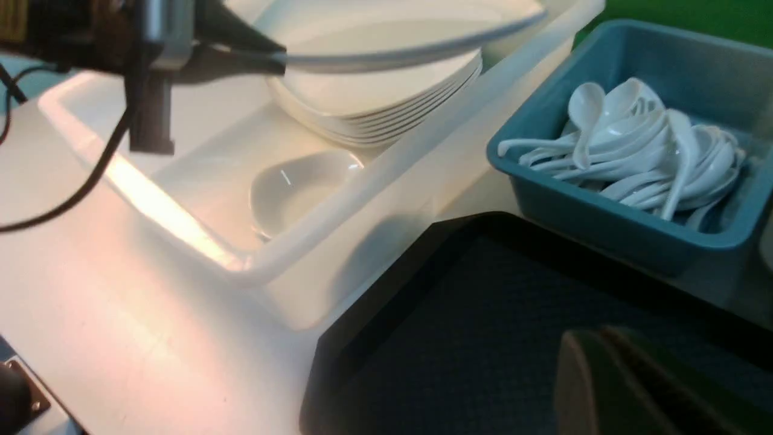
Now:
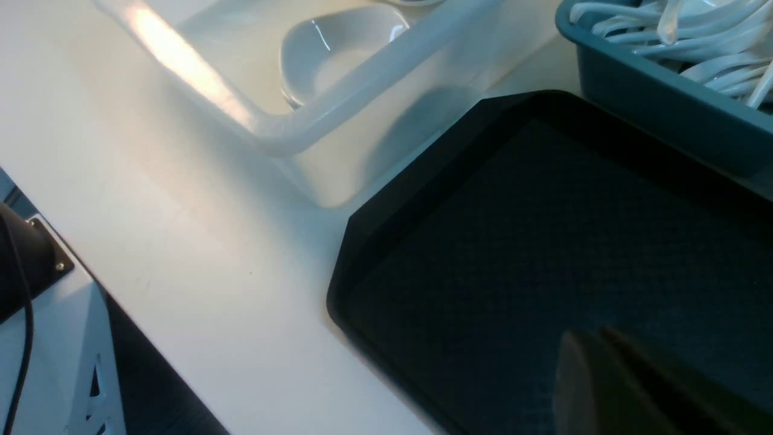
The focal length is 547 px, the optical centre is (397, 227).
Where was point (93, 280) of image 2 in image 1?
[69, 418]
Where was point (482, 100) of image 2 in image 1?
[433, 224]
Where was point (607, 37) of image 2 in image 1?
[532, 166]
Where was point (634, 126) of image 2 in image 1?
[569, 238]
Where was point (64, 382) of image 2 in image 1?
out of view
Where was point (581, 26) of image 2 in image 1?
[509, 158]
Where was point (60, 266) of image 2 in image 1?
[36, 405]
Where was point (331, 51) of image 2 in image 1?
[296, 187]
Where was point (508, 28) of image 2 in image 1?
[449, 162]
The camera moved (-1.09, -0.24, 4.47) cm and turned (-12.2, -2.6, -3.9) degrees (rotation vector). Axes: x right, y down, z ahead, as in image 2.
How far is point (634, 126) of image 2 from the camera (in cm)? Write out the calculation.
Same point in image 1: (569, 238)
Lens distortion: small
Corrected for the turn = (569, 238) rotated by (12.2, 2.6, 3.9) degrees = (603, 133)
Parallax in x = 603 - 634 = -31 px
Pixels from centre = 603 - 397 = 206 px
Depth = (focal length * move right - pixels from centre * move ahead) / parallax = (547 * (-1.09) - 206 * 4.47) / (-31) = (-596.23 - 920.82) / (-31) = -1517.05 / (-31) = 48.9 cm
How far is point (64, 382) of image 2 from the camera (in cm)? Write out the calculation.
Same point in image 1: out of view, so can't triangulate
Depth ≈ 44.0 cm
